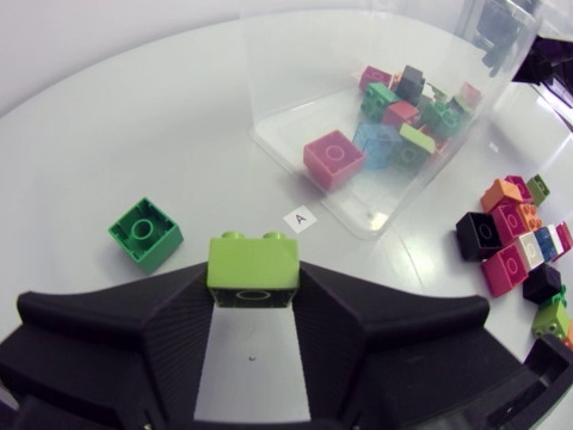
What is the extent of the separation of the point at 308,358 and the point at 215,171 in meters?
0.150

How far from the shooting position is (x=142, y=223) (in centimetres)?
14.0

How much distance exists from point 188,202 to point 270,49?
12.9 centimetres

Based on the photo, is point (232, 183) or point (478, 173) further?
point (478, 173)

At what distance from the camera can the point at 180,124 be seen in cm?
21.7

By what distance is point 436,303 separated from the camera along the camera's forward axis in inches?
2.01

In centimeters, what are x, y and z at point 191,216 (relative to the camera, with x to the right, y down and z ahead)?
(-6.2, 0.2, 17.0)

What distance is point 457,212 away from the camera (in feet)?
0.661

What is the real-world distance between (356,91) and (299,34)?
0.118 metres

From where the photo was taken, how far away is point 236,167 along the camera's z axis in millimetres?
197

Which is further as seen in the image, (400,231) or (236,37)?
(236,37)

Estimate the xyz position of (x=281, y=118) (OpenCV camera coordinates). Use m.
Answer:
(-0.004, -0.086, 0.233)

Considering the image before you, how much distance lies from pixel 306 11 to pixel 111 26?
313 millimetres

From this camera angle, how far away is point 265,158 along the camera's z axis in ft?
0.674

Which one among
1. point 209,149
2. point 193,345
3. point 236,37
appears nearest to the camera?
point 193,345

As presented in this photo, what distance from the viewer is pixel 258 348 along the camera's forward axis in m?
0.132

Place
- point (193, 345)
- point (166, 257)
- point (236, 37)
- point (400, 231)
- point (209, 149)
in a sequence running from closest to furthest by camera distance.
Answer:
point (193, 345)
point (166, 257)
point (400, 231)
point (209, 149)
point (236, 37)

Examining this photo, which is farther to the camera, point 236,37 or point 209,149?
point 236,37

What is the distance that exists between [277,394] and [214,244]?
8.9 centimetres

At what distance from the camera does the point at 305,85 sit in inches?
9.02

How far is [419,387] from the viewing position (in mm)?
34

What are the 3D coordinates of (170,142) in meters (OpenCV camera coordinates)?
(-0.096, -0.060, 0.204)

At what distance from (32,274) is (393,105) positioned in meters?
0.320
